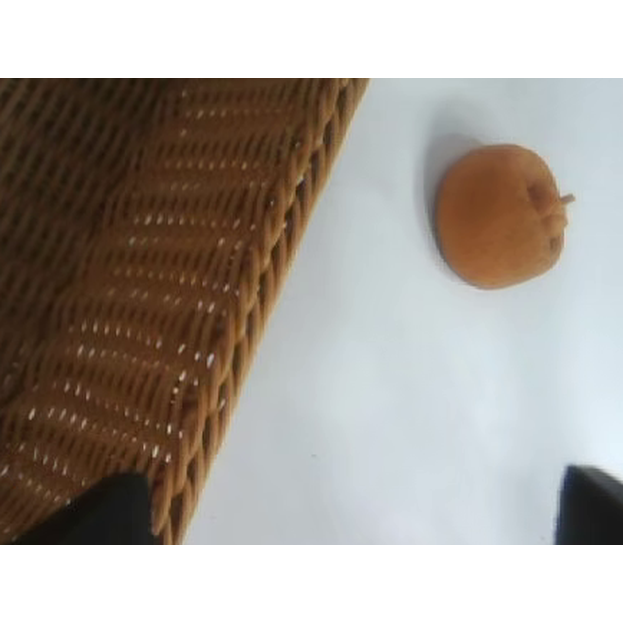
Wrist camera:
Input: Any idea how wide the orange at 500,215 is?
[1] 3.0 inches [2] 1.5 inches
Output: [1]
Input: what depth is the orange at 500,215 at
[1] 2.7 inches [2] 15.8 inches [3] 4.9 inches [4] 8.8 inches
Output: [2]
